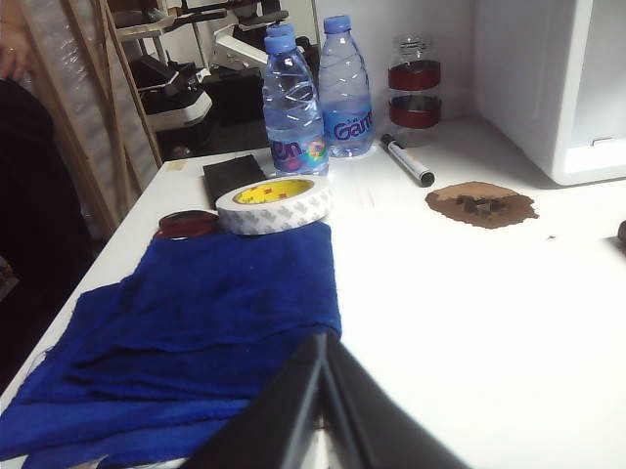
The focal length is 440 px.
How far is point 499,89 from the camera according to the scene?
1.802ft

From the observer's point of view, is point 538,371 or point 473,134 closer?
point 538,371

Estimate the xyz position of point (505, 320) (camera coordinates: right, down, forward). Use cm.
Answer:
(12.6, 5.8, 30.5)

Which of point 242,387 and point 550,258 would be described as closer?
point 242,387

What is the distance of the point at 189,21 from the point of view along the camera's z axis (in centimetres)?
342.9

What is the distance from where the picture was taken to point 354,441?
6.3 cm

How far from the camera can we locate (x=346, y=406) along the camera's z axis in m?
0.07

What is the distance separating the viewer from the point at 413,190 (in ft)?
1.55

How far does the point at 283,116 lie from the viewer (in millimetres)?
483

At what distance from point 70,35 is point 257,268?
72.36 inches

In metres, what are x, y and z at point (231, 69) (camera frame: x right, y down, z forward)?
(-0.717, -1.323, 3.542)

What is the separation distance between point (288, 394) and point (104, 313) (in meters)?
0.31

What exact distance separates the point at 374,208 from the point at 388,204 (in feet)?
0.05

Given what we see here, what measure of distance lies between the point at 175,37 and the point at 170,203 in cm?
345.1

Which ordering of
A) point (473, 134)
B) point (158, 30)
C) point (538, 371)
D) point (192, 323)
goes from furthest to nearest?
point (158, 30), point (473, 134), point (192, 323), point (538, 371)

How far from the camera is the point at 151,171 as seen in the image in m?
2.43

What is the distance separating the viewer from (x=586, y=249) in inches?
13.75

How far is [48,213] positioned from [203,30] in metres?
3.35

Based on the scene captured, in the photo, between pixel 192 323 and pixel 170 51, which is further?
pixel 170 51

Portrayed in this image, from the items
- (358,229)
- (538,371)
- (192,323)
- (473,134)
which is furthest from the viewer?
(473,134)

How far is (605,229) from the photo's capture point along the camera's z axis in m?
0.36

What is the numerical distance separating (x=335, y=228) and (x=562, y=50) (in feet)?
0.84

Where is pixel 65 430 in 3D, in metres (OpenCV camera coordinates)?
(-0.158, 0.120, 0.274)
